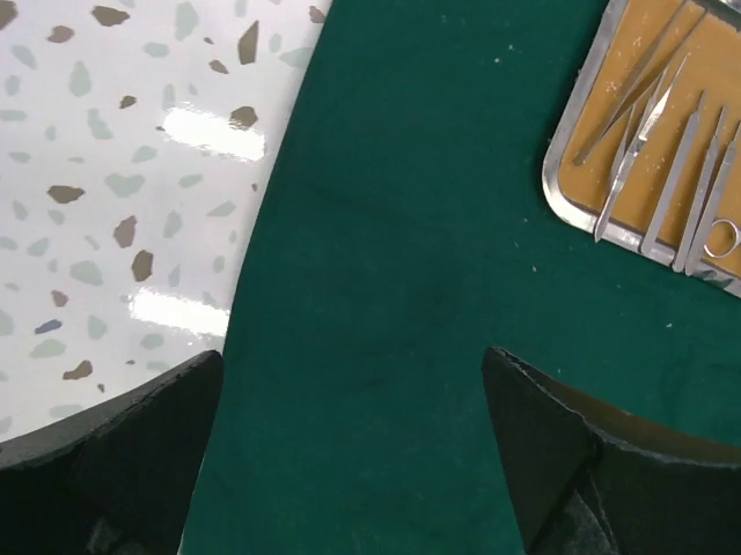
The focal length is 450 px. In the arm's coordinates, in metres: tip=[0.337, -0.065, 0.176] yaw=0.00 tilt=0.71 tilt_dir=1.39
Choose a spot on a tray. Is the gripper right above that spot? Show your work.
Tray: pixel (564, 199)
Where the gripper would land: (325, 282)
Offset right in the image ≈ 0.166 m
Offset up in the image ≈ 0.058 m
Image right, in the arm's axes = (cos(yaw), sin(yaw)) = (cos(0.00), sin(0.00)) = (1.000, 0.000)
Image up, in the arm's axes = (-sin(yaw), cos(yaw)) = (0.000, 1.000)
Move = offset right * image right + offset up * image up = 0.166 * (1.000, 0.000) + 0.058 * (0.000, 1.000) = (0.166, 0.058) m
Goal = tip + move = (0.337, -0.065) + (0.166, 0.058) = (0.503, -0.007) m
Distance to move = sqrt(0.166^2 + 0.058^2) = 0.176 m
Lined up (within 0.02 m)? 0.176 >= 0.02, so no
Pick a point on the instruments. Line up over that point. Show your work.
Instruments: pixel (675, 169)
Where the gripper would land: (325, 282)
Offset right in the image ≈ 0.254 m
Offset up in the image ≈ 0.081 m
Image right, in the arm's axes = (cos(yaw), sin(yaw)) = (cos(0.00), sin(0.00)) = (1.000, 0.000)
Image up, in the arm's axes = (-sin(yaw), cos(yaw)) = (0.000, 1.000)
Move = offset right * image right + offset up * image up = 0.254 * (1.000, 0.000) + 0.081 * (0.000, 1.000) = (0.254, 0.081) m
Goal = tip + move = (0.337, -0.065) + (0.254, 0.081) = (0.591, 0.016) m
Distance to move = sqrt(0.254^2 + 0.081^2) = 0.267 m
Lined up before the move (within 0.02 m)? 0.267 >= 0.02, so no
